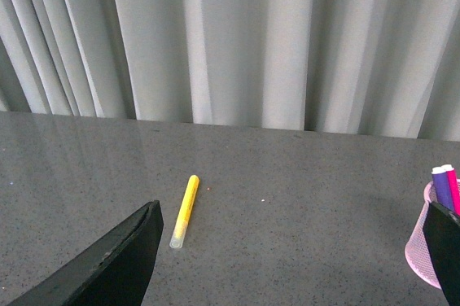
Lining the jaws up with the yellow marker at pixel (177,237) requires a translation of one hundred twelve millimetres left and two hundred thirty-three millimetres down.
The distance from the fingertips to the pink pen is three hundred eleven millimetres.
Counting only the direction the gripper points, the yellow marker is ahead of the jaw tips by two hundred nineteen millimetres.
